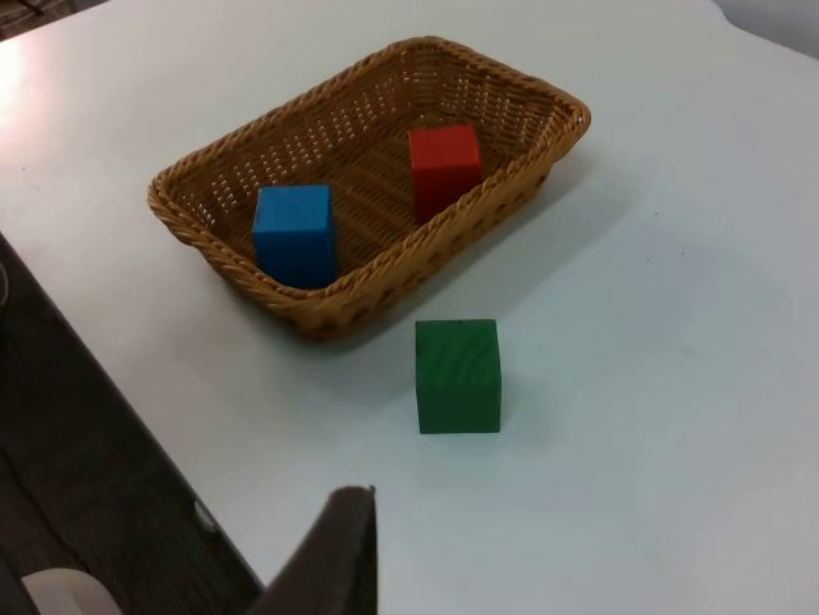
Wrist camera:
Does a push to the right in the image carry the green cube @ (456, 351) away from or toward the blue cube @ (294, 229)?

away from

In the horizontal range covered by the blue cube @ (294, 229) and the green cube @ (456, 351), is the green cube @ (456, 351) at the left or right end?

right

